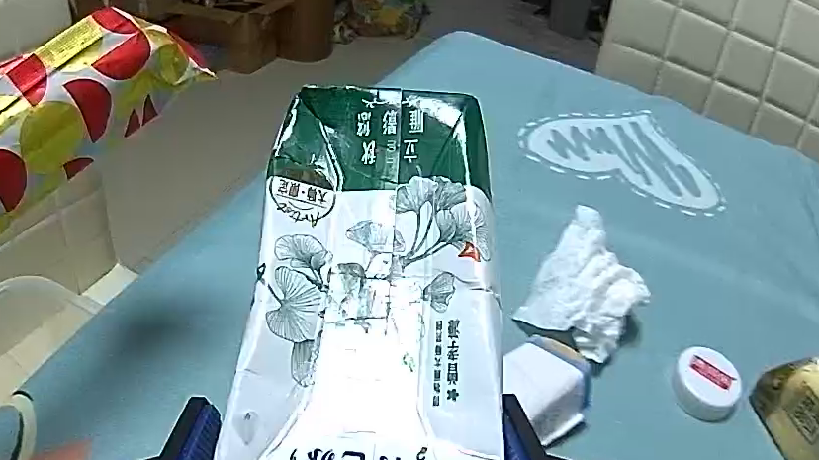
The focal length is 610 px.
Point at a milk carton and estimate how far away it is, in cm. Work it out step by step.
Position in the image: (374, 326)
Edge pixels: (243, 331), (500, 342)
Span in the image = √((500 − 243)² + (342 − 331)²) = 257 px
Real span ≈ 4.8 cm
Depth = focal length × real span ÷ span in the image = 610 × 4.8 ÷ 257 = 11.4 cm
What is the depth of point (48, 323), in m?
0.52
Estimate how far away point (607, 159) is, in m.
0.42
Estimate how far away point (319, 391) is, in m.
0.11
